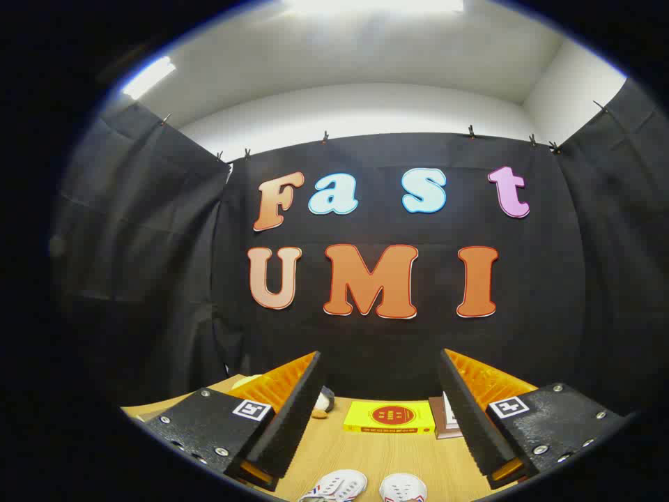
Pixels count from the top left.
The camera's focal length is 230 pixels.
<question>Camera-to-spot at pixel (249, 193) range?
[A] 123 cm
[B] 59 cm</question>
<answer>A</answer>
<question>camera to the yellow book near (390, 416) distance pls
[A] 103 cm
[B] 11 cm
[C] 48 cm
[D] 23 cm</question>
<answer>C</answer>
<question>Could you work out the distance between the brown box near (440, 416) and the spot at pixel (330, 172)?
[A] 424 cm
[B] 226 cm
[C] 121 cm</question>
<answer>C</answer>
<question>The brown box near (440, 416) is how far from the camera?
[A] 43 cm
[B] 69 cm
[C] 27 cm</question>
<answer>A</answer>
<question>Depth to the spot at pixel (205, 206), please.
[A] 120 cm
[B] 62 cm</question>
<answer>A</answer>
